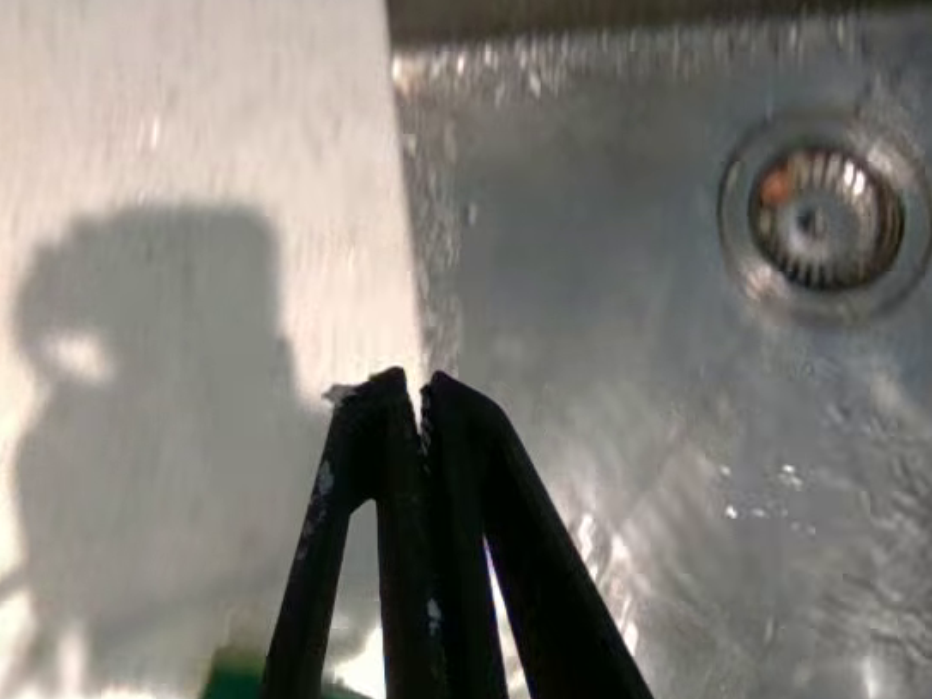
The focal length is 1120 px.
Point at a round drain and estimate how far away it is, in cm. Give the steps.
Position in the image: (821, 203)
Opposite edges: (721, 218), (931, 218)
Span in pixels = 931 - 721 = 210 px
Real span ≈ 11.9 cm
Distance = focal length · real span / span in pixels = 1120 · 11.9 / 210 = 63.5 cm
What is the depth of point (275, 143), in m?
0.358
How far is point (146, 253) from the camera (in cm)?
35.1
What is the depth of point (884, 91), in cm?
62.1
